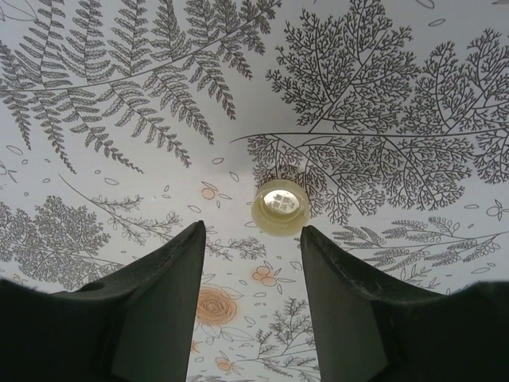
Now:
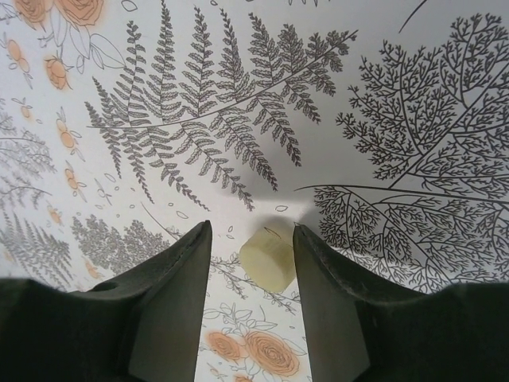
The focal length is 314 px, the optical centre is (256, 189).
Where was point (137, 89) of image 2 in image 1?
[54, 46]
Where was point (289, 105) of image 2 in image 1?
[224, 63]
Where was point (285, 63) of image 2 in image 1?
[220, 24]
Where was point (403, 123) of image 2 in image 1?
[318, 77]
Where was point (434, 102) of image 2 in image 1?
[340, 60]
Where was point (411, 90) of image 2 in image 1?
[323, 50]
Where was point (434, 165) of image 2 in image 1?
[341, 110]
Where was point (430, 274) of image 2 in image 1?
[340, 200]
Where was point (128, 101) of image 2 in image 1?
[41, 59]
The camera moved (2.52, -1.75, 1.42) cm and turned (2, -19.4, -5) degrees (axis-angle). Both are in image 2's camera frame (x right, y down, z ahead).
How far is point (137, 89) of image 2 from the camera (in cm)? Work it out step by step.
In image 1: (54, 46)
Lens distortion: small
Without the rotation = (54, 46) rotated by (-2, 19.4, 5) degrees = (193, 66)
Parallax in x = 193 − 137 = 56 px
Pixels from centre = 193 − 256 = -63 px
Depth = (focal length × move right − pixels from centre × move ahead) / parallax = (314 × 2.52 − (-63) × 1.42) / 56 = (791.28 − (-89.46)) / 56 = 880.74 / 56 = 15.7 cm
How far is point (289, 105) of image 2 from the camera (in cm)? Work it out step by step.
In image 1: (224, 63)
Lens distortion: small
Without the rotation = (224, 63) rotated by (-2, 19.4, 5) degrees = (342, 75)
Parallax in x = 342 − 289 = 53 px
Pixels from centre = 342 − 256 = 86 px
Depth = (focal length × move right − pixels from centre × move ahead) / parallax = (314 × 2.52 − 86 × 1.42) / 53 = (791.28 − 122.12) / 53 = 669.16 / 53 = 12.6 cm
